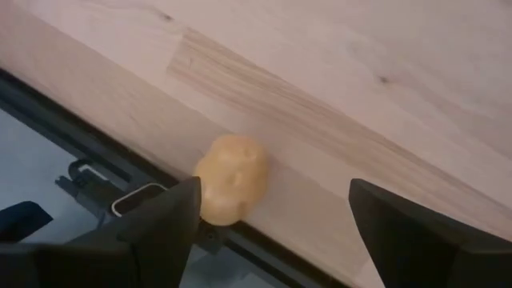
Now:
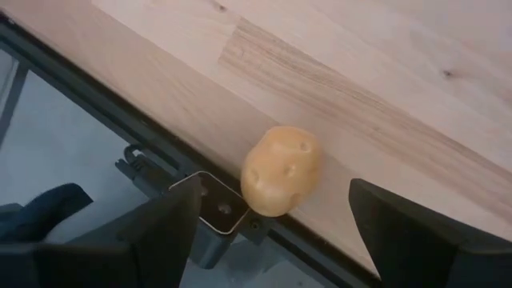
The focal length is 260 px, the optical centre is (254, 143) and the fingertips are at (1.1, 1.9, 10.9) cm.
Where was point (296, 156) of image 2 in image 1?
[242, 164]
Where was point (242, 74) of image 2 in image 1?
[190, 83]
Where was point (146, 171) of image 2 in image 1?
[91, 187]
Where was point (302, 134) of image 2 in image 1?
[247, 142]
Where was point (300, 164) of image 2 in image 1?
[246, 172]
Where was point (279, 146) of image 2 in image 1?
[226, 155]
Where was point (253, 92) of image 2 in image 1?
[202, 101]
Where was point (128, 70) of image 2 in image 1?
[74, 82]
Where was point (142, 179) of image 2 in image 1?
[85, 196]
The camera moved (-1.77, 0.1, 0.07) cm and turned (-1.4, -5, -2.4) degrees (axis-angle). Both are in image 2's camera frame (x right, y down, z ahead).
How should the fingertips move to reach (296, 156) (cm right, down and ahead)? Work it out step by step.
Match in image 1: (242, 164)
Lens distortion: small
With the camera's turn undone = (242, 164) rotated by (1.4, 5, 2.4) degrees = (264, 158)
Parallax in x = 264 - 296 = -32 px
Pixels from centre = 264 - 254 = 10 px
Depth = (focal length * move right - pixels from centre * move ahead) / parallax = (260 * (-1.77) - 10 * 0.07) / (-32) = (-460.2 - 0.7) / (-32) = -460.9 / (-32) = 14.4 cm
Right of the camera = (x - centre x) * depth / focal length = (296 - 254) * 14.4 / 260 = 2.3 cm
Down from the camera = (y - centre y) * depth / focal length = (156 - 143) * 14.4 / 260 = 0.7 cm
From the fingertips = (right, down, depth) - fingertips = (2.3, 0.7, 14.4) - (1.1, 1.9, 10.9) = (1.2, -1.2, 3.5) cm
Between the fingers? no
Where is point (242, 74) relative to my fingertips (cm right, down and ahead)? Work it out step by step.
Match in image 1: (190, 83)
Lens distortion: small
With the camera's turn undone = (190, 83) rotated by (1.4, 5, 2.4) degrees = (216, 75)
Parallax in x = 216 - 242 = -26 px
Pixels from centre = 216 - 254 = -38 px
Depth = (focal length * move right - pixels from centre * move ahead) / parallax = (260 * (-1.77) - (-38) * 0.07) / (-26) = (-460.2 - (-2.66)) / (-26) = -457.54 / (-26) = 17.6 cm
Right of the camera = (x - centre x) * depth / focal length = (242 - 254) * 17.6 / 260 = -0.8 cm
Down from the camera = (y - centre y) * depth / focal length = (74 - 143) * 17.6 / 260 = -4.7 cm
From the fingertips = (right, down, depth) - fingertips = (-0.8, -4.7, 17.6) - (1.1, 1.9, 10.9) = (-1.9, -6.6, 6.7) cm
Between the fingers? no
